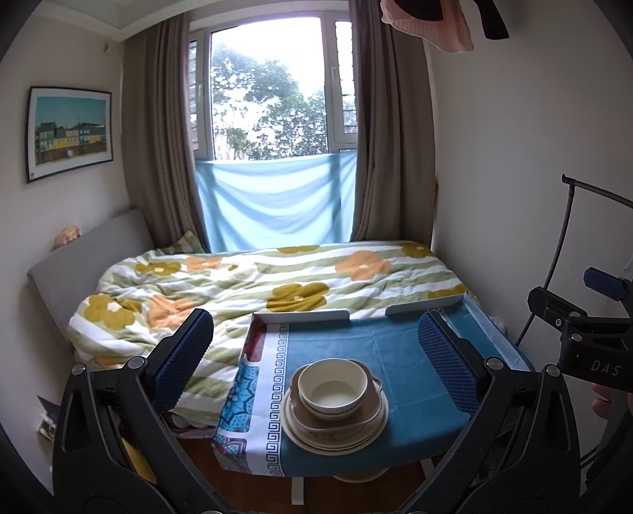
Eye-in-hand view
Operator: Pixel (193, 275) is how far from the camera? Answer in feet.
Robot: About 4.0 feet.
Operator: At what distance from the camera does pixel (156, 239) appear? Answer in feet.
Robot: About 5.2 feet.
Operator: Distance between pixel (205, 392) and pixel (193, 275) please
Answer in feet.
Robot: About 3.0 feet.
Operator: How far does pixel (327, 54) lie from the point of view of this shot? Answer in feet.
Robot: About 4.5 feet.
